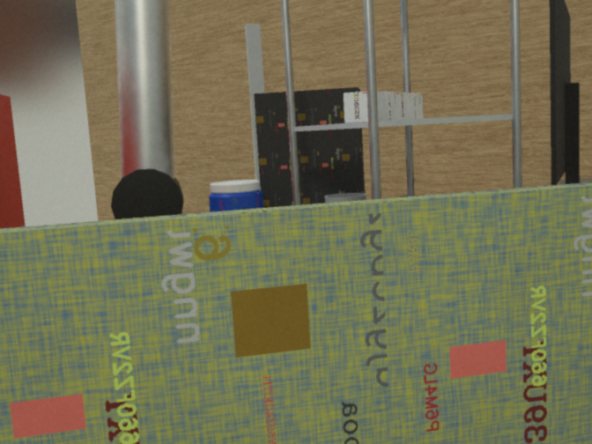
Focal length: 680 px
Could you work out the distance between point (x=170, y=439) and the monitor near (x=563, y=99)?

43.3 in

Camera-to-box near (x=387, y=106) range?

32.7 in

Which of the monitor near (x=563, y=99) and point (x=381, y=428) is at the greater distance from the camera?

The monitor near (x=563, y=99)

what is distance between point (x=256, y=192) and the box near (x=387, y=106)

12.1 in

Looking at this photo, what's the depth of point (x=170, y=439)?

15.5 in

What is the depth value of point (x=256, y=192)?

41.9 in

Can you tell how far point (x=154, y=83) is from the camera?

40.5 in

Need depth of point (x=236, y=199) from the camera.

41.0 in

